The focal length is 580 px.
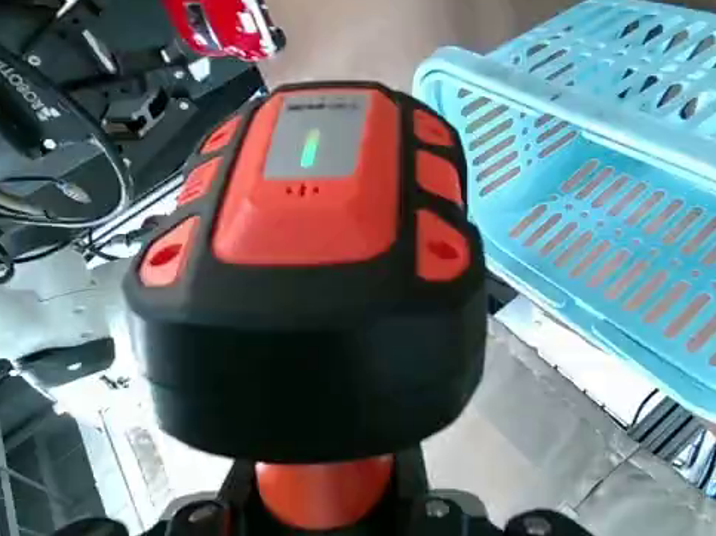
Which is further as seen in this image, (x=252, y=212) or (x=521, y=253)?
(x=521, y=253)

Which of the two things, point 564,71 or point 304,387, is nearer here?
point 304,387

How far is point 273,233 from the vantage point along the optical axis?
104 mm

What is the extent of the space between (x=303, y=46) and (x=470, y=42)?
21.53 inches

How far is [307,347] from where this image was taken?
0.297 ft

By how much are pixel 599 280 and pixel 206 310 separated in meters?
0.458

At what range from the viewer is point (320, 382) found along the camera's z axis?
0.093m

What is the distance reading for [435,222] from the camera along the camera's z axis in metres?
0.110

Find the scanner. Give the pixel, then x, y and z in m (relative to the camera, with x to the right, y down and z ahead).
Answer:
[309,193], at (-0.009, -0.015, 0.112)

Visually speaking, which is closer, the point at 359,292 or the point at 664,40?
the point at 359,292

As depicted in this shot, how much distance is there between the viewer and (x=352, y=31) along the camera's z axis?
0.918 meters

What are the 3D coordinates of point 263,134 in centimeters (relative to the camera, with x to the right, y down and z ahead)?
(-2.2, -3.1, 13.3)

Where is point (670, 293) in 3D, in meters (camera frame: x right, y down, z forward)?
(0.253, 0.021, 0.458)

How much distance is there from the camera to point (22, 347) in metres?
0.450

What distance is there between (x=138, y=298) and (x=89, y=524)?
4.4 centimetres

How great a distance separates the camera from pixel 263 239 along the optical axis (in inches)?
4.06

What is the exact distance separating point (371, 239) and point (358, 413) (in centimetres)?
3.0

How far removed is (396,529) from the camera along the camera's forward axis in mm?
120
